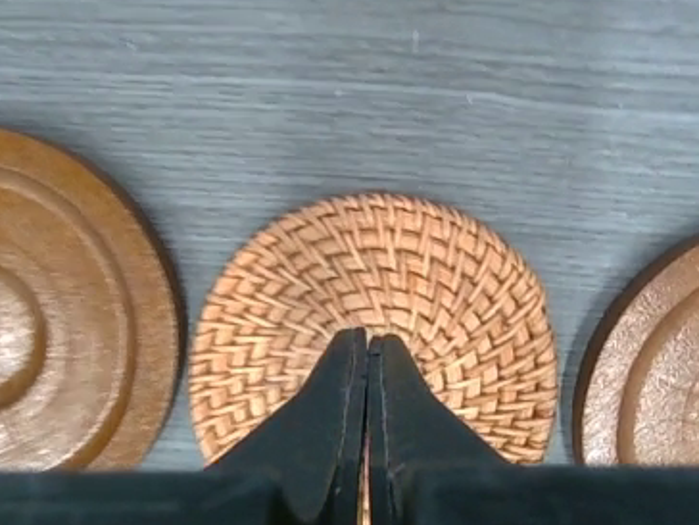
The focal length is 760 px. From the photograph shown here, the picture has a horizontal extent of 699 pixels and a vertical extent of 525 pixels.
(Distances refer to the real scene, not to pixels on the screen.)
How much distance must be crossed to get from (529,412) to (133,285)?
10.7 centimetres

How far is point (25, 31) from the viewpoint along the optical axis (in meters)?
0.20

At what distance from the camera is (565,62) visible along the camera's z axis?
19.2 cm

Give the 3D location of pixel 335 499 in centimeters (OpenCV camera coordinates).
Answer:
(-0.1, 2.2, 7.1)

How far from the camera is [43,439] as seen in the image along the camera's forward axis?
19.9 cm

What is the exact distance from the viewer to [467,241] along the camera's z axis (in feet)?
0.63

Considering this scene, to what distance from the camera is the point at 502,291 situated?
0.633 feet

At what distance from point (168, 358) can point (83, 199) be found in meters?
0.04

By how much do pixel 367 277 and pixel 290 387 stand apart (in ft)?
0.12

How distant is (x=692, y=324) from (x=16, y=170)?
0.572ft

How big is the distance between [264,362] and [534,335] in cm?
7.1

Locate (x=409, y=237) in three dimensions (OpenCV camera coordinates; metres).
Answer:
(0.016, -0.006, 0.193)

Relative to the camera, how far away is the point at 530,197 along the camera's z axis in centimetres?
19.6

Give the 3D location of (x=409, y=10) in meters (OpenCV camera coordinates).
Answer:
(0.016, -0.065, 0.192)

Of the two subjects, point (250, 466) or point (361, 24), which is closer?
point (250, 466)

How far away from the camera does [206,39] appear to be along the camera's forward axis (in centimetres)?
19.6

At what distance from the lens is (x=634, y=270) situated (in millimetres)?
196

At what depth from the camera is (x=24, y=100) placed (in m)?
0.20

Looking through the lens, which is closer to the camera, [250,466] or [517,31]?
[250,466]

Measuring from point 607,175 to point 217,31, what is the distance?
0.11 meters
